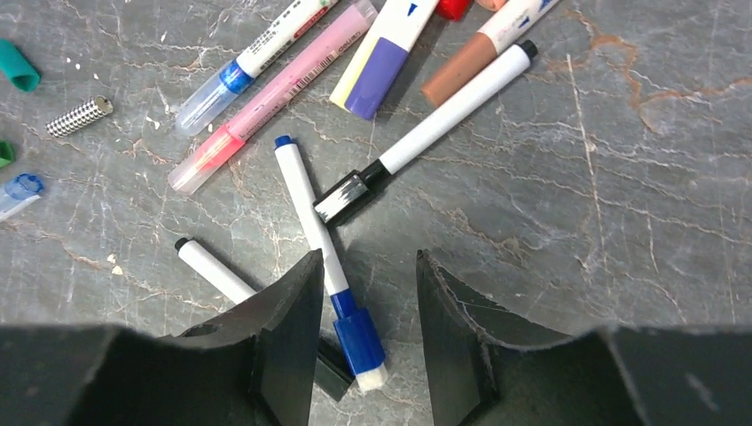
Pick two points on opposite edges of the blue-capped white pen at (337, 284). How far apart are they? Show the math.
Physical size ≈ 11.4 cm
Opposite edges: (280, 136), (377, 387)
Size in pixels = sqrt((377 - 280)^2 + (387 - 136)^2) = 269 px
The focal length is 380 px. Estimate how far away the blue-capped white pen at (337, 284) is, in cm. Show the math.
Distance from the camera = focal length * physical size / size in pixels = 380 * 11.4 / 269 = 16.1 cm
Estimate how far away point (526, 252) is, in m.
0.15
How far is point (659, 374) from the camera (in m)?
0.03
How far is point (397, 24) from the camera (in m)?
0.15
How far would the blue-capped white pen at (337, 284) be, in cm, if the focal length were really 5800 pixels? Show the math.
Distance from the camera = focal length * physical size / size in pixels = 5800 * 11.4 / 269 = 245.8 cm
